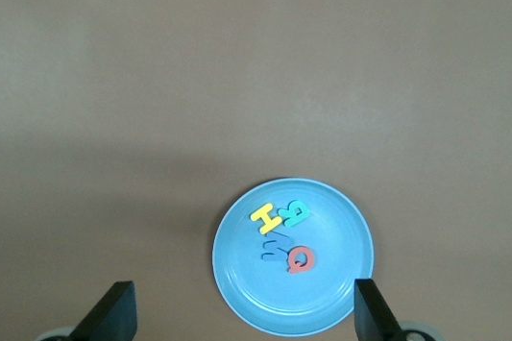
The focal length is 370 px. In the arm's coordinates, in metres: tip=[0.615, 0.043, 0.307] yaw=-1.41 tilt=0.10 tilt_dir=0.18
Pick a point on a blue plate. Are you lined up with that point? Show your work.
Blue plate: at (336, 297)
Going straight down, the gripper lands at: (259, 193)
Error right in the image: about 0.095 m
Error up in the image: about -0.133 m
Image right, in the arm's axes = (cos(yaw), sin(yaw)) = (cos(-1.41), sin(-1.41)) = (0.160, -0.987)
Image up, in the arm's axes = (-sin(yaw), cos(yaw)) = (0.987, 0.160)
Move = error right * image right + error up * image up = 0.095 * (0.160, -0.987) + (-0.133) * (0.987, 0.160) = (-0.116, -0.115) m
Goal = tip + move = (0.615, 0.043) + (-0.116, -0.115) = (0.499, -0.072) m
Length of the move = sqrt((-0.116)^2 + (-0.115)^2) = 0.163 m
Lined up (within 0.02 m)? 0.163 >= 0.02, so no
